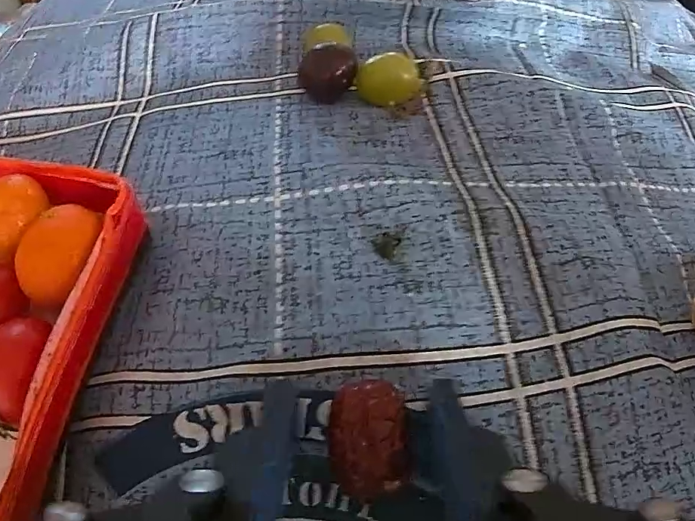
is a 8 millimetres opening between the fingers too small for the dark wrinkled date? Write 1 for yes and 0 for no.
1
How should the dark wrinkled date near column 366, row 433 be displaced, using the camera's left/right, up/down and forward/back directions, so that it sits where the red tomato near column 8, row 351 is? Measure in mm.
left 98; up 17; back 9
